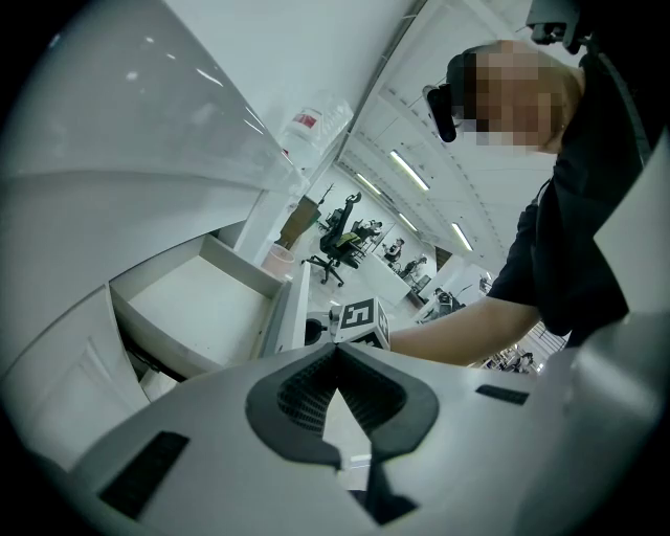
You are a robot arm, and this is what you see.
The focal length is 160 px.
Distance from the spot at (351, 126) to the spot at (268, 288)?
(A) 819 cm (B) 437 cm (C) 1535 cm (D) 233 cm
B

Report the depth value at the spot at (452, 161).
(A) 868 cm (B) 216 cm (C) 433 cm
B

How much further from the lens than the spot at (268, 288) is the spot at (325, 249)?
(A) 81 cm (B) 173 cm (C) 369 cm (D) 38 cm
B

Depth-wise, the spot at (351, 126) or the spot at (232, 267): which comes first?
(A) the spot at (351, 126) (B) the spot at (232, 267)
B

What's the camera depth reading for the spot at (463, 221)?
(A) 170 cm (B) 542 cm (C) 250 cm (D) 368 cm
D

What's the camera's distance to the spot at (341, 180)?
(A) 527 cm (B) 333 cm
A

